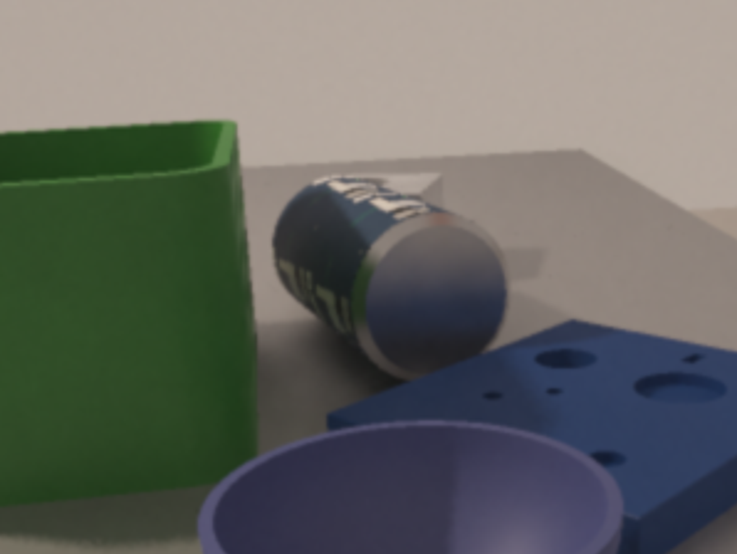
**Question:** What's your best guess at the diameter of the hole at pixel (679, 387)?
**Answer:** 3.0 cm

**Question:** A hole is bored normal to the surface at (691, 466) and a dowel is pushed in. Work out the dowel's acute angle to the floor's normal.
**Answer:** 1 degree

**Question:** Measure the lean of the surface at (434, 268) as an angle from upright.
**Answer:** 0 degrees

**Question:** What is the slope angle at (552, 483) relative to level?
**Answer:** 75 degrees

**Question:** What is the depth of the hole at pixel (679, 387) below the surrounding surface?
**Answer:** 0.4 cm

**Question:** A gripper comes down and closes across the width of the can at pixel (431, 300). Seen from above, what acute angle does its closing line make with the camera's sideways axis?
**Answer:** 19 degrees

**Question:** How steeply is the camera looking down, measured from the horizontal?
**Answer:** 14 degrees

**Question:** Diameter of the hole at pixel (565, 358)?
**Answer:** 2.3 cm

